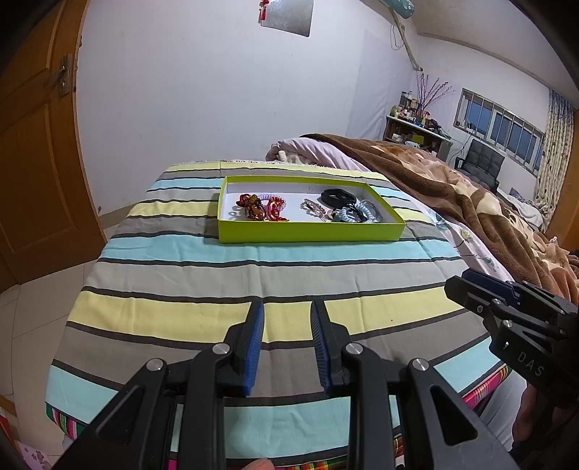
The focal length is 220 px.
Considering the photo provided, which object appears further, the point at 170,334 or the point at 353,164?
the point at 353,164

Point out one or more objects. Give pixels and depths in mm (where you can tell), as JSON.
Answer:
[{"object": "striped cloth", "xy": [253, 275], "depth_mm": 243}, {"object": "light blue coil band", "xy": [365, 210]}, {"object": "black wristband", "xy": [339, 196]}, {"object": "fuzzy brown blanket", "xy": [451, 188], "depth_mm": 671}, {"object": "lilac coil band", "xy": [263, 197]}]

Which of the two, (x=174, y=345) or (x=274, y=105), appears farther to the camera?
(x=274, y=105)

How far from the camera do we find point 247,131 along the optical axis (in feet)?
4.309

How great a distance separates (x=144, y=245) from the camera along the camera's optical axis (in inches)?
9.98

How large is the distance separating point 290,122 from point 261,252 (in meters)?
1.502

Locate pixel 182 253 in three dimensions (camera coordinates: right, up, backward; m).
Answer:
(-0.127, -0.006, -0.253)

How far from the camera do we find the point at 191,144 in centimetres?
115.4

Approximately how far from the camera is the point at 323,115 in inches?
61.75

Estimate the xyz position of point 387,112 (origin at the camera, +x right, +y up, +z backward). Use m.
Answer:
(1.137, 1.521, -1.963)

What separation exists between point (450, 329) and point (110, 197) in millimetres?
1542

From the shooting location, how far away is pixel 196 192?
1.241 ft

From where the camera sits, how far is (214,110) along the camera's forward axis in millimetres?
1099

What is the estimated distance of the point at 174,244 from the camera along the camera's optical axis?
0.864 ft

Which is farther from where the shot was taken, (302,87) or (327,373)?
(302,87)

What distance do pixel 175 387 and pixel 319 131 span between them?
1915 millimetres

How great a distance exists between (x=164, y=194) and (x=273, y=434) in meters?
0.402

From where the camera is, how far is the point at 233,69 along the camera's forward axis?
38.68 inches
